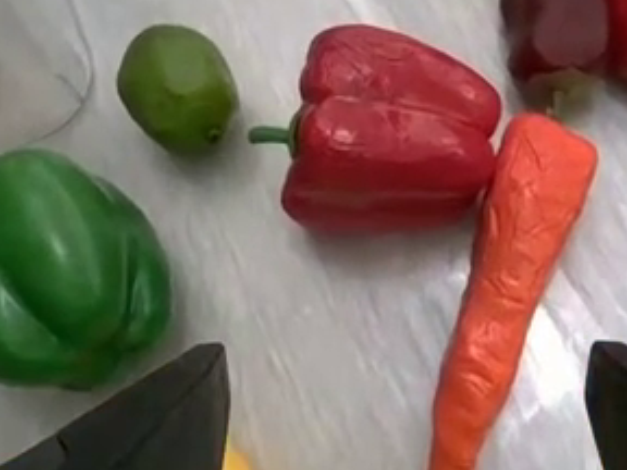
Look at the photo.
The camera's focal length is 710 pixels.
[INFO] depth reading for the spot at x=506, y=144: 0.253 metres
[INFO] lens-to-red pepper near x=379, y=135 distance: 0.233 metres
[INFO] farther from camera (the spot at x=490, y=307 vs the spot at x=247, y=353): the spot at x=247, y=353
[INFO] measured depth of the orange carrot near x=512, y=297: 0.235 metres
[INFO] the spot at x=612, y=233 depth (from camera): 0.271 metres
[INFO] distance camera to the spot at x=88, y=31: 0.353 metres
[INFO] distance camera to the spot at x=22, y=364: 0.234 metres
[INFO] the spot at x=183, y=29 distance from lens: 0.296 metres
